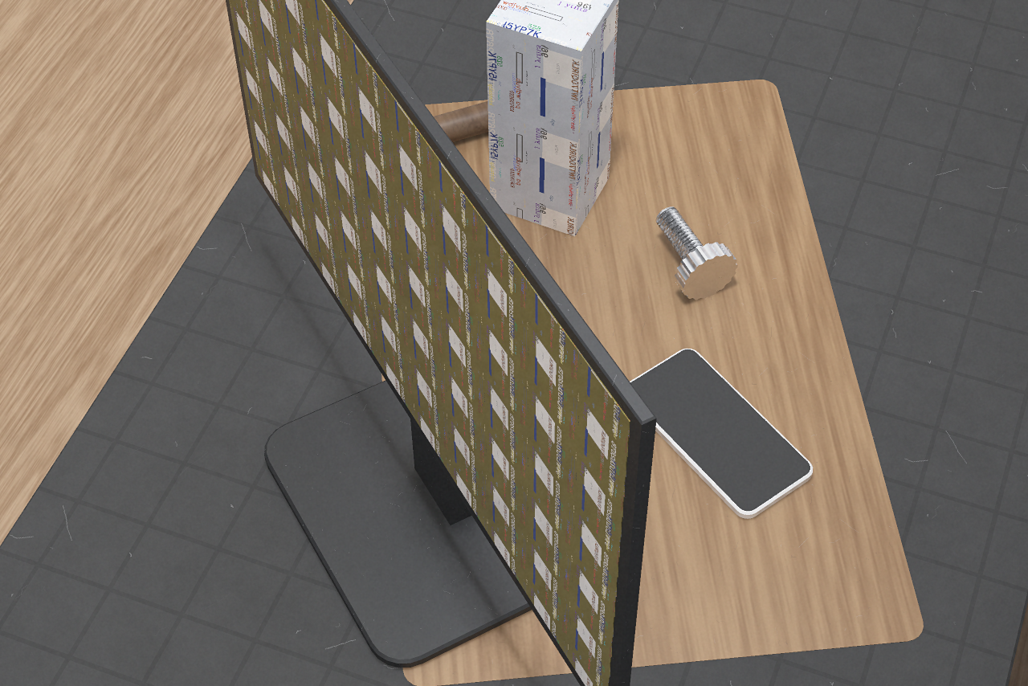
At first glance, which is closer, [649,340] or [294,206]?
[294,206]

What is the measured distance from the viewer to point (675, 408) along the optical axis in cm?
133.0

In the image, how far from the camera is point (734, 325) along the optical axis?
1.388 metres

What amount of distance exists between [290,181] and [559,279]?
264 mm

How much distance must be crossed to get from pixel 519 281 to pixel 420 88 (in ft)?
2.281

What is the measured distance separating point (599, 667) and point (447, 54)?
70.8 cm

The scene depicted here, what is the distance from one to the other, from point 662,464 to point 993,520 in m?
0.238

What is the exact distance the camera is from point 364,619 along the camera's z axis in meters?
1.221

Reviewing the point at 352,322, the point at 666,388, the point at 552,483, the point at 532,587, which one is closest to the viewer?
the point at 552,483

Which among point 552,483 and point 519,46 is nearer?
point 552,483

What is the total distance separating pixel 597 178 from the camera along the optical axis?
1.447 metres

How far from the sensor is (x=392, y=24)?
159.9 centimetres

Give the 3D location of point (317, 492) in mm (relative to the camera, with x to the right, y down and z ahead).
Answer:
(-140, 107, 1284)

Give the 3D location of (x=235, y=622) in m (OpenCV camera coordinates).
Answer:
(-0.190, 0.191, 1.232)

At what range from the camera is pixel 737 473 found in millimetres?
1294

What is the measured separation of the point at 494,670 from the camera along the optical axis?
120.8 centimetres

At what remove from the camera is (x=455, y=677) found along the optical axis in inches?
47.44
